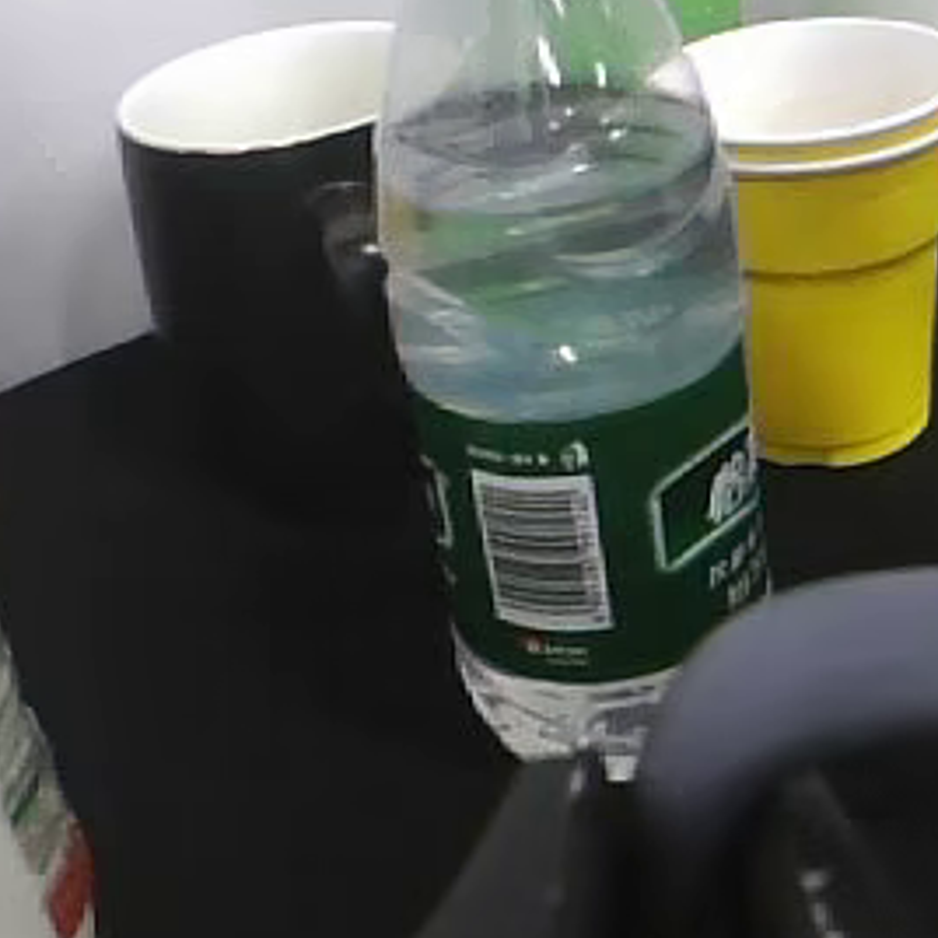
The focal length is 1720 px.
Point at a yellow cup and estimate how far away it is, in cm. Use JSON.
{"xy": [841, 113], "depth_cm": 37.0}
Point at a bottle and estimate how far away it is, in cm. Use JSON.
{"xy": [551, 176], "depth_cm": 25.6}
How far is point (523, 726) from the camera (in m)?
0.306
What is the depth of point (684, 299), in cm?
26.9
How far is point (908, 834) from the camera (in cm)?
28.5
